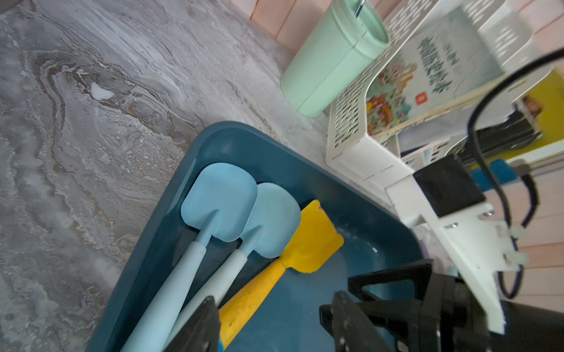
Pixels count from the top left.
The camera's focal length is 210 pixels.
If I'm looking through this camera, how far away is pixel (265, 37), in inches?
Somewhere near 17.0 inches.
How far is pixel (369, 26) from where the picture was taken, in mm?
It's 353 millimeters away.
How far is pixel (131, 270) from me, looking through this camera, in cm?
About 12.5 centimeters.
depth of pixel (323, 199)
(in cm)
I'd estimate 29.1 centimeters.
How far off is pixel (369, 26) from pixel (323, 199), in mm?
That's roughly 281 millimeters.
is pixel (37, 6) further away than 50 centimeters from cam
no
